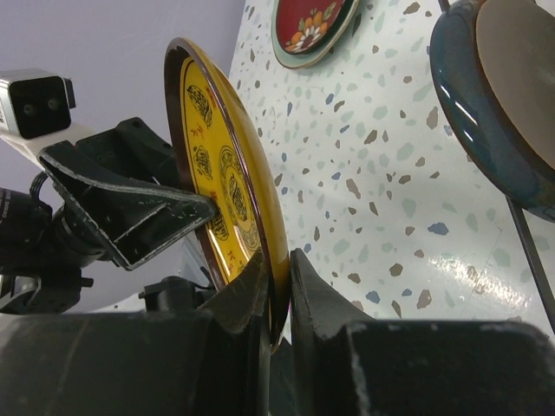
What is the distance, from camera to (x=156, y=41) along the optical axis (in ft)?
2.089

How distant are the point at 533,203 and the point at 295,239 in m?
0.342

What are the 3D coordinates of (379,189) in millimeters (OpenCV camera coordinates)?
(101, -26, 364)

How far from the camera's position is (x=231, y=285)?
0.320 feet

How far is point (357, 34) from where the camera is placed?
405 millimetres

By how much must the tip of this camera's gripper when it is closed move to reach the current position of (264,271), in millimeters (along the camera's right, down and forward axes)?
(-5, 1, -39)

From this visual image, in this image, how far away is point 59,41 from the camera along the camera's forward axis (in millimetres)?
566

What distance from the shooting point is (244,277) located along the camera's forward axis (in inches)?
4.10

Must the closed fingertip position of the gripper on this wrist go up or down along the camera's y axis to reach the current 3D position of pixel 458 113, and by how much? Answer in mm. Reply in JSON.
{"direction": "up", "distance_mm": 63}

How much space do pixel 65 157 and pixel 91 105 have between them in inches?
19.15

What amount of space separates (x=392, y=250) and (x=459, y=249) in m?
0.069

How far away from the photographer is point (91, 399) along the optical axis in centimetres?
2.9

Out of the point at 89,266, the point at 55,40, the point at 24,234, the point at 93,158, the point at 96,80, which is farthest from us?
the point at 89,266

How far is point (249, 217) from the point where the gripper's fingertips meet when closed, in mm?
32

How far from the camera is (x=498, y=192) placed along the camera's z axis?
26.7 centimetres

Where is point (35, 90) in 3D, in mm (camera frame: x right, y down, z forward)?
(-173, -85, 234)

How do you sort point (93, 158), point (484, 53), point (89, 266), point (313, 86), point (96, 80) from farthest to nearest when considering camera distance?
1. point (89, 266)
2. point (96, 80)
3. point (313, 86)
4. point (93, 158)
5. point (484, 53)

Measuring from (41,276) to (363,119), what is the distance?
0.355 m

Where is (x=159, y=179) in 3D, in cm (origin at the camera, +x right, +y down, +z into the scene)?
(-9.8, -2.6, 26.7)

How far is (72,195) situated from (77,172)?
0.019 m

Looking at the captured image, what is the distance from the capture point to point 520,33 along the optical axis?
0.570 feet

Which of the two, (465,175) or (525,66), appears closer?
(525,66)

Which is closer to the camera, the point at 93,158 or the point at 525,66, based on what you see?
the point at 525,66

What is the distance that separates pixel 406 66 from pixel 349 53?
93mm

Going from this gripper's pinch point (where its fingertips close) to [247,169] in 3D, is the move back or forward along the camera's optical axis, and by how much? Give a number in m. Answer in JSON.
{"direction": "back", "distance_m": 0.048}

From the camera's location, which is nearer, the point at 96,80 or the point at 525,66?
the point at 525,66

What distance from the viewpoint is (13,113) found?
228mm
